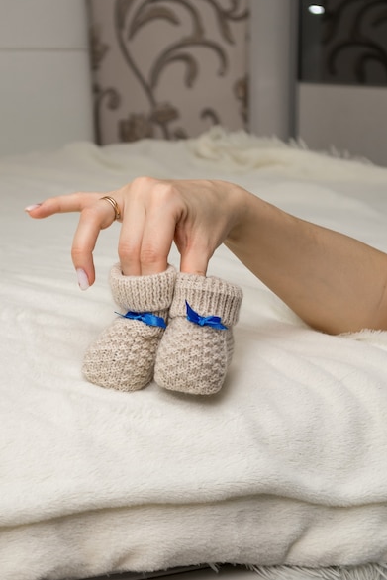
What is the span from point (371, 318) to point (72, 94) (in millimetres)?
2228

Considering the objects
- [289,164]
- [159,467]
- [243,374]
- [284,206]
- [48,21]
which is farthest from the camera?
[48,21]

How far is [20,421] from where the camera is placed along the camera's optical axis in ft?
2.05

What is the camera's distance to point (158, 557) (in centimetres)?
60

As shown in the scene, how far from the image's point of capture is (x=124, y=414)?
0.64 metres

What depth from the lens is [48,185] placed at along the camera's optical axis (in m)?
1.79

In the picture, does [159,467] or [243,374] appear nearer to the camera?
[159,467]

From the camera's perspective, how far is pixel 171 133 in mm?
3156

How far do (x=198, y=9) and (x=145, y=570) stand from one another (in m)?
2.76

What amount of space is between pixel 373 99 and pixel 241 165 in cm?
64

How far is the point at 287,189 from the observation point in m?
1.65

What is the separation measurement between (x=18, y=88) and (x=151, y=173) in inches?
39.8

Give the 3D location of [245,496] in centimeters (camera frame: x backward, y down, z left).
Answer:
(-64, 17, -4)

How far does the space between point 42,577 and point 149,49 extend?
2738 millimetres

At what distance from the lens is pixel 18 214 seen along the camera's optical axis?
1.50 metres

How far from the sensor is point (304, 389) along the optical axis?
700 millimetres

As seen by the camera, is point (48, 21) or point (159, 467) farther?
point (48, 21)

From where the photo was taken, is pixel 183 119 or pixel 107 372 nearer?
pixel 107 372

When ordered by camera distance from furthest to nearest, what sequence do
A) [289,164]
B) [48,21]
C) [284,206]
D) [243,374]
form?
[48,21] → [289,164] → [284,206] → [243,374]

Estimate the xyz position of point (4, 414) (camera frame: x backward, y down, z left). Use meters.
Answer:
(-0.63, 0.10, 0.15)

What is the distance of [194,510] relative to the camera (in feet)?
2.02

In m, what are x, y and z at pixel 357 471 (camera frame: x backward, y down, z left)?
(-0.67, 0.15, -0.14)

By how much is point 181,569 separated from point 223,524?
6 cm
